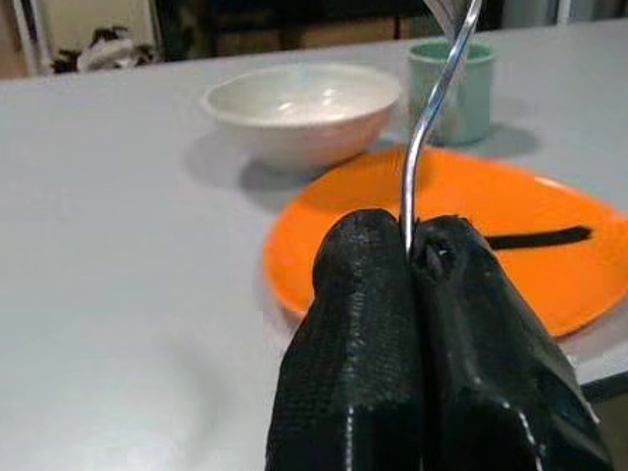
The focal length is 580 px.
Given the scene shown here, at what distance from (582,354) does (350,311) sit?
24.5 cm

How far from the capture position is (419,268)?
0.256 ft

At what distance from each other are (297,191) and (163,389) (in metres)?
0.195

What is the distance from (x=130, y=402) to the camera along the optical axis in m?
0.274

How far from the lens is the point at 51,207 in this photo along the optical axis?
1.442 feet

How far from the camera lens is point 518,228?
0.364 meters

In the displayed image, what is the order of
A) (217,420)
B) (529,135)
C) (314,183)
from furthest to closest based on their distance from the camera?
(529,135)
(314,183)
(217,420)

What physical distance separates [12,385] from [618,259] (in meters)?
0.323

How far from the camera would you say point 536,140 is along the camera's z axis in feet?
1.625

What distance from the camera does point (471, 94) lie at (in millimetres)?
465

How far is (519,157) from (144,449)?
1.173 ft

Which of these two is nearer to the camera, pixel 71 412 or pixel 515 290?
pixel 515 290

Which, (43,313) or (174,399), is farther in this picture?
(43,313)

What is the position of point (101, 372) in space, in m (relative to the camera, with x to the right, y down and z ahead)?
(-0.102, 0.066, 0.291)

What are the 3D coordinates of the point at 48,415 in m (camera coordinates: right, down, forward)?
(-0.118, 0.080, 0.272)

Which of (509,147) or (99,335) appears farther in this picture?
(509,147)

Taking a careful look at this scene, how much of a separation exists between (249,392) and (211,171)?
0.242 metres

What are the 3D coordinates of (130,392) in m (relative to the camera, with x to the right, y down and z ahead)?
(-0.084, 0.072, 0.279)

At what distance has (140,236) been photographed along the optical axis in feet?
1.293

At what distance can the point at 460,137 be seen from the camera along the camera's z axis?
484 millimetres

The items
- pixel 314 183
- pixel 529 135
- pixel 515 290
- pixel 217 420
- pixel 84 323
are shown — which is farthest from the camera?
pixel 529 135

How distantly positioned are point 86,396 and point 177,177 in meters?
0.223

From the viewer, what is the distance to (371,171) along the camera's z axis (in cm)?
42.6
